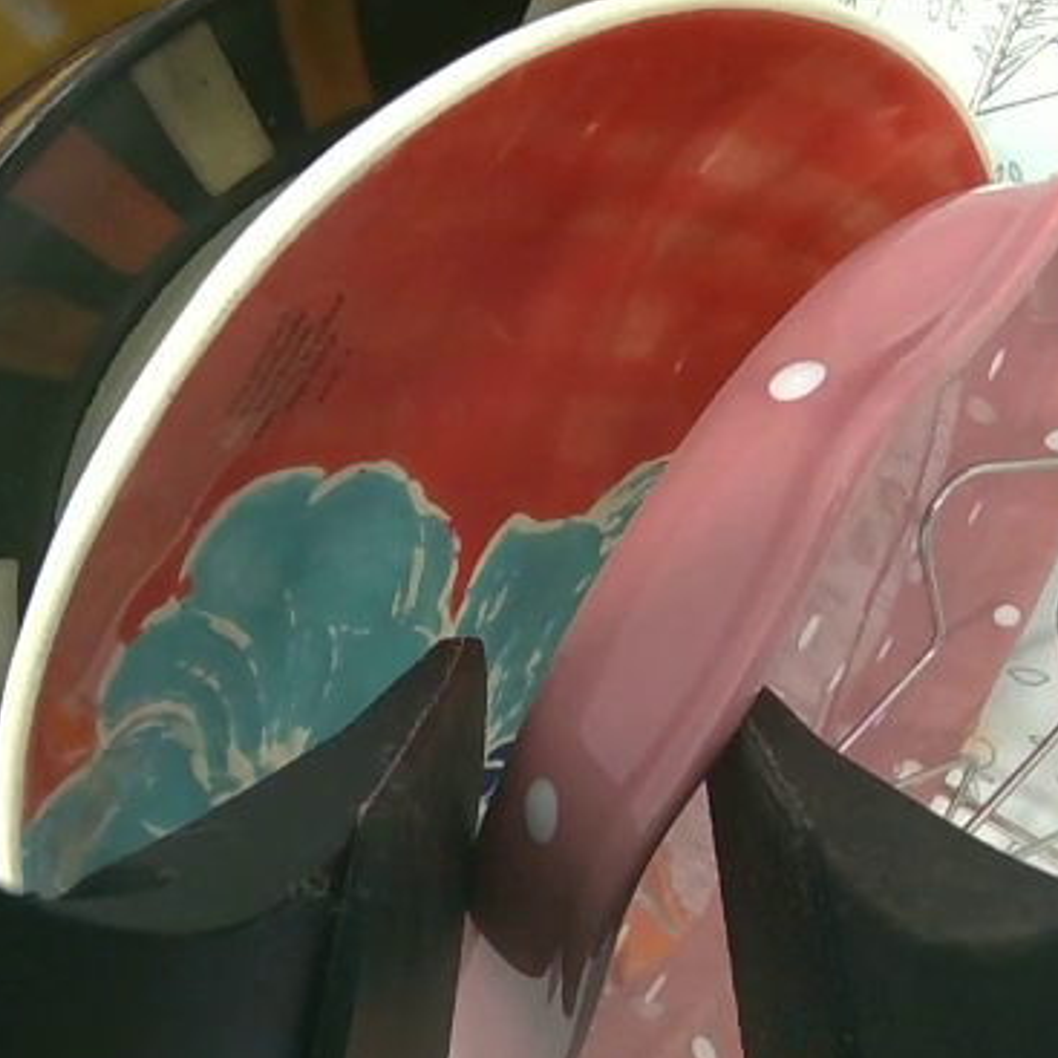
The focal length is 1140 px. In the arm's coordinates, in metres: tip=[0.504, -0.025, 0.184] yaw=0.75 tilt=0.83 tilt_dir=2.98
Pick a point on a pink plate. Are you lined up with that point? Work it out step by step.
Pink plate: pixel (972, 338)
Spot straight below the gripper: (589, 665)
Error right in the picture ≈ 0.042 m
Error up in the picture ≈ 0.044 m
Picture right, in the arm's axes = (cos(yaw), sin(yaw)) = (cos(0.75), sin(0.75)) = (0.732, 0.682)
Picture up, in the arm's axes = (-sin(yaw), cos(yaw)) = (-0.682, 0.732)
Move = error right × picture right + error up × picture up = 0.042 × (0.732, 0.682) + 0.044 × (-0.682, 0.732) = (0.001, 0.061) m
Goal = tip + move = (0.504, -0.025) + (0.001, 0.061) = (0.505, 0.036) m
Length of the move = √(0.001² + 0.061²) = 0.061 m
Lined up (within 0.02 m)? 0.061 ≥ 0.02, so no
